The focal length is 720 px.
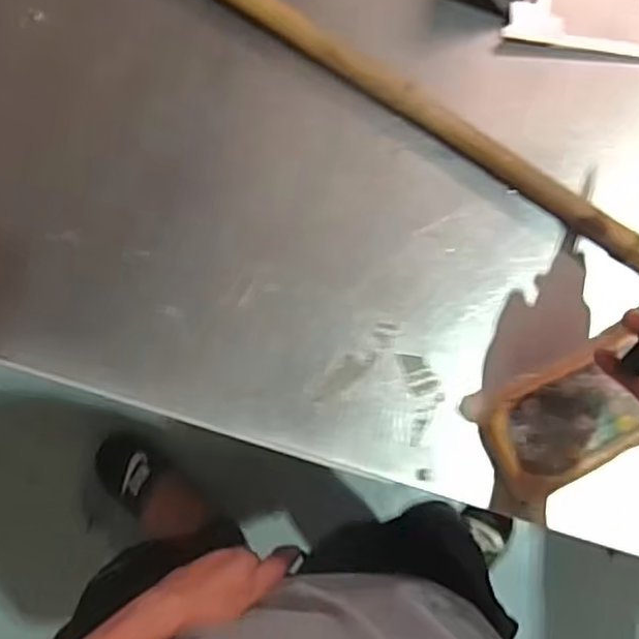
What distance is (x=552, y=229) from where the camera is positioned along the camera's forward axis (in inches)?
22.74

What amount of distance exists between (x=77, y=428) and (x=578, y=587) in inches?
38.60

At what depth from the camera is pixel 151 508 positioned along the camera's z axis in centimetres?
133.3

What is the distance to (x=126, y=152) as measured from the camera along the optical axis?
1.857 ft

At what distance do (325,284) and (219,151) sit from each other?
5.21 inches

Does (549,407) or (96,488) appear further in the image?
(96,488)

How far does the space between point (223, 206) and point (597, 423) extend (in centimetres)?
34.0

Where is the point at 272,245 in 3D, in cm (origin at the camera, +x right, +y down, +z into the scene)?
(-3.5, -5.8, 57.3)

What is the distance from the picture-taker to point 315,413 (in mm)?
573

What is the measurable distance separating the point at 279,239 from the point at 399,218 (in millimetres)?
97

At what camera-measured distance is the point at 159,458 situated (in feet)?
4.384

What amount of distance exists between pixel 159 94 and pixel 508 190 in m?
0.288

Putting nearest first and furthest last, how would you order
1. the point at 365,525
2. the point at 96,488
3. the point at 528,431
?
the point at 528,431 → the point at 365,525 → the point at 96,488

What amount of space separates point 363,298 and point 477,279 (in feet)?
0.309

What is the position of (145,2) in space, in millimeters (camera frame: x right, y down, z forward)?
(-133, -245, 569)

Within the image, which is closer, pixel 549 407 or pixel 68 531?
pixel 549 407

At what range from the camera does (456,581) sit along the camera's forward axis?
2.566 ft

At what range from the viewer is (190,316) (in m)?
0.569

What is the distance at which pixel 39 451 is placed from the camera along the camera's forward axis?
4.560 ft

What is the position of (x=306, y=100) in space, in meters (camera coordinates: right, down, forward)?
(-0.009, -0.174, 0.570)

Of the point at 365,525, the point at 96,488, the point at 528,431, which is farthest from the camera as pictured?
the point at 96,488

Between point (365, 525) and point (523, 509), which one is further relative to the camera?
point (365, 525)

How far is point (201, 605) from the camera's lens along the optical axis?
0.591 metres
